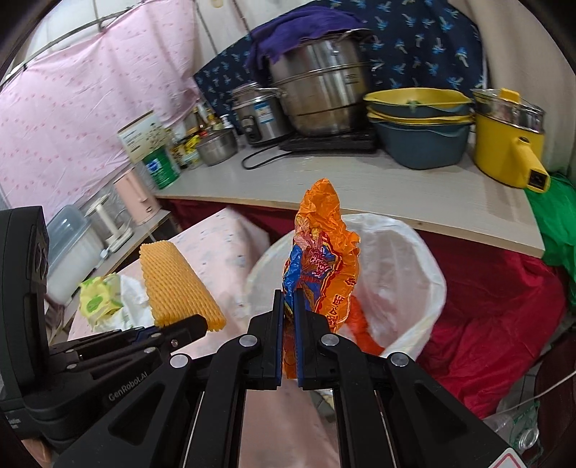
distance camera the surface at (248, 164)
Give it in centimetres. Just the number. 68.3
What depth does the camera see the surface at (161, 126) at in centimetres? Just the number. 82.5
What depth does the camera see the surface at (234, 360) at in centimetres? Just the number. 6.5
